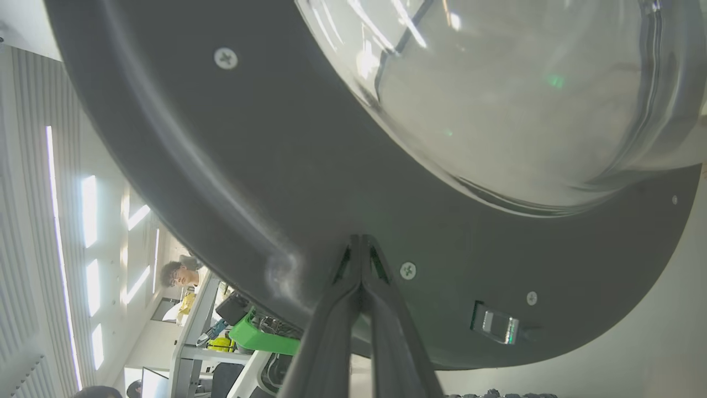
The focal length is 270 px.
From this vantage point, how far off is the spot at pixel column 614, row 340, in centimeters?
Maybe 43.4 centimeters.
